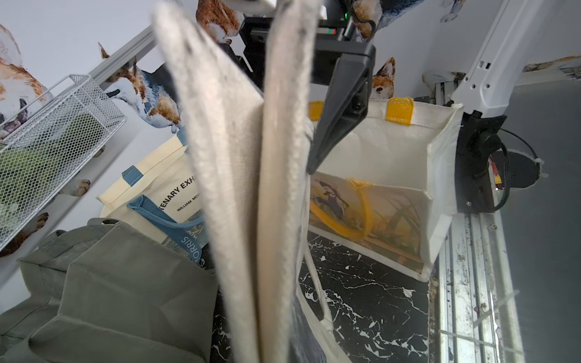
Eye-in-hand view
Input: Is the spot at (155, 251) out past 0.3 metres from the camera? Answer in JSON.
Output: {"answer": true}
